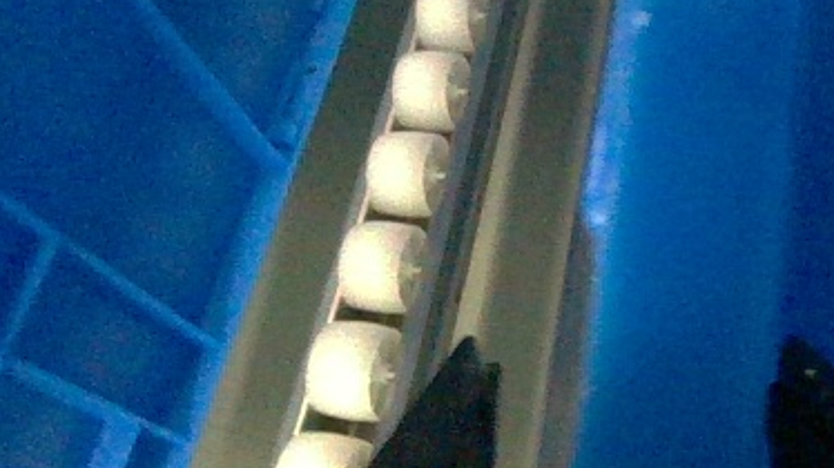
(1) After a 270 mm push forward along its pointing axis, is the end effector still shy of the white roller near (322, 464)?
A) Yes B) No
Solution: B) No
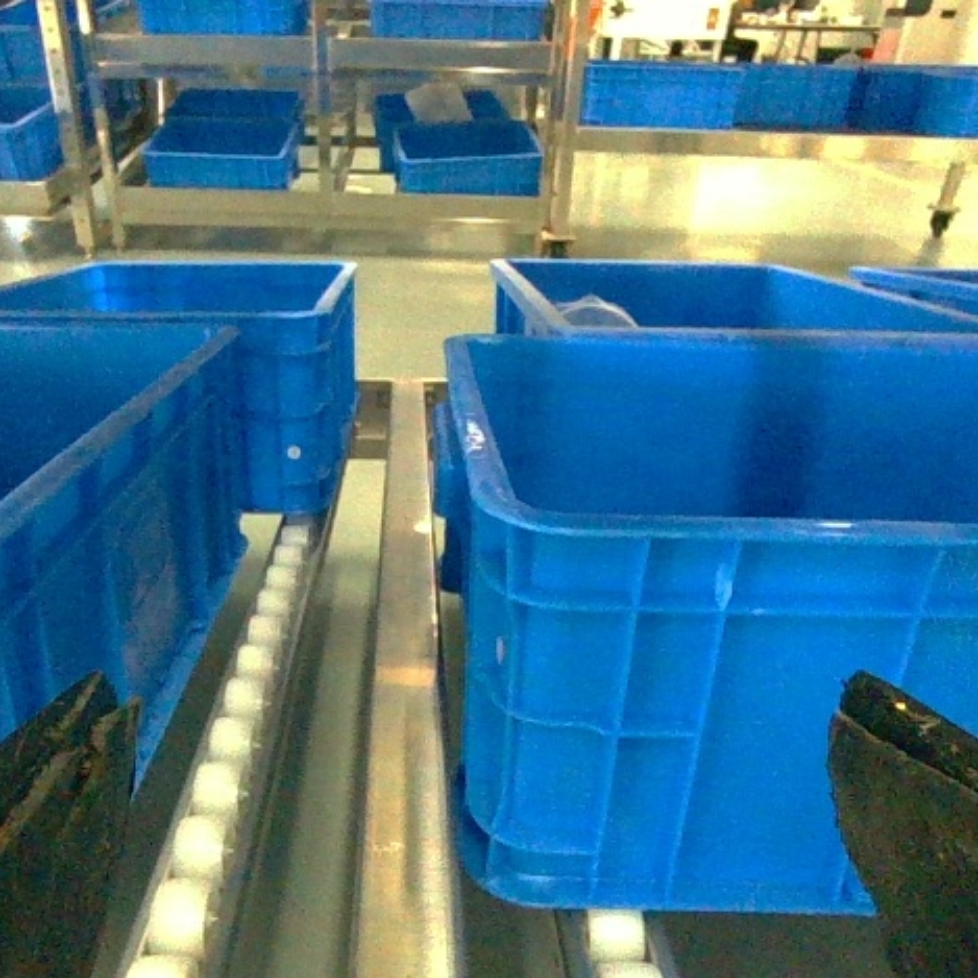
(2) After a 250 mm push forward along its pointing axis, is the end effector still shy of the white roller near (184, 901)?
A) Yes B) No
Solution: B) No
